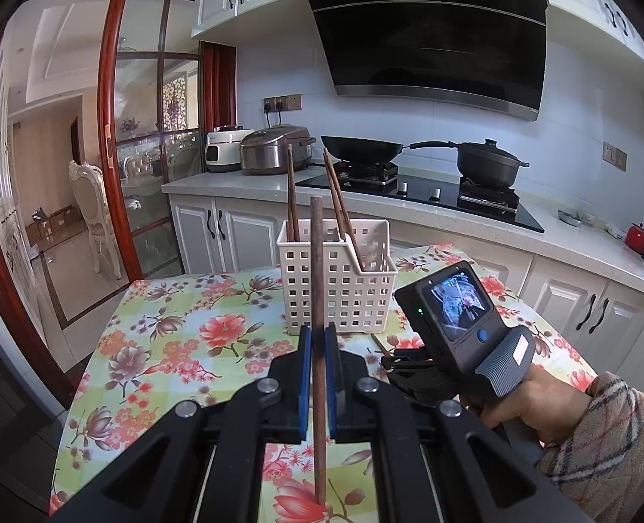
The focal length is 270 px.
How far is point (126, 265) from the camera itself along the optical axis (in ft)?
3.755

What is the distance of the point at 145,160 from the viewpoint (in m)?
1.129

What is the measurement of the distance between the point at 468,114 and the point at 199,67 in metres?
1.541

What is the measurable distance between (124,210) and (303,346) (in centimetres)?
140.4

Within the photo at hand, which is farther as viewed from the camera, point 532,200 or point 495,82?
point 532,200

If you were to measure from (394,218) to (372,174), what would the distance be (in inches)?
11.59

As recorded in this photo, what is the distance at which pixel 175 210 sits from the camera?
116.8 centimetres

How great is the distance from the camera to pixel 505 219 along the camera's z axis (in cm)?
60.3

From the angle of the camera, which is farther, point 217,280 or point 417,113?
point 417,113

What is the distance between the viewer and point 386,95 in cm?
96.6

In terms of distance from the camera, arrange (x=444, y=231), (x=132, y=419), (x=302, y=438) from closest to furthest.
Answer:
(x=302, y=438) → (x=132, y=419) → (x=444, y=231)

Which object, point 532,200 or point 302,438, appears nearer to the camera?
point 302,438

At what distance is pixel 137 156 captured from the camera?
107.3 cm

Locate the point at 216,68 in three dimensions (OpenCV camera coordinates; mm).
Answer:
(-658, -1228, 1247)

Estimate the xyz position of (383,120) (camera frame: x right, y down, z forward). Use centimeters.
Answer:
(29.0, -66.3, 110.0)

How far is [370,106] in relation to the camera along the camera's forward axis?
1097 mm

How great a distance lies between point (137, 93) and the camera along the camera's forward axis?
0.930 metres

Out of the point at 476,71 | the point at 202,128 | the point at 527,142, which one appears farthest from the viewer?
the point at 202,128

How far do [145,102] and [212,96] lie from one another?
1.473 ft

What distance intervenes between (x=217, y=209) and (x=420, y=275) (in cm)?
82.8

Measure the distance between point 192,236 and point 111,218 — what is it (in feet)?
1.562

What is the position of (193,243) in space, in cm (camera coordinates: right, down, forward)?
(-63.5, -9.5, 120.5)

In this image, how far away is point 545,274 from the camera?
0.533 m
